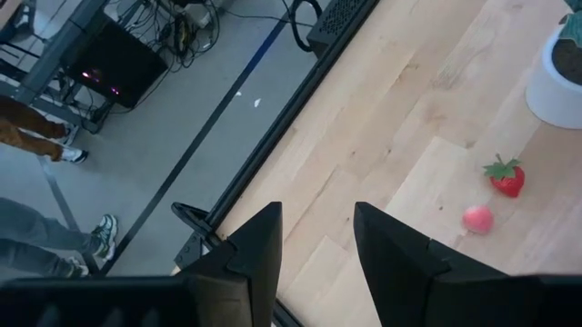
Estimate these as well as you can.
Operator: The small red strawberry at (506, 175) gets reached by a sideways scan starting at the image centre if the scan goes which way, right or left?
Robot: right
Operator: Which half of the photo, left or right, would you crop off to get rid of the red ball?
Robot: right
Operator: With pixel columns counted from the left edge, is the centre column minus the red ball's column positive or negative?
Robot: negative
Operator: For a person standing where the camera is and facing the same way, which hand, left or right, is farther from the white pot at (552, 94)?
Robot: left
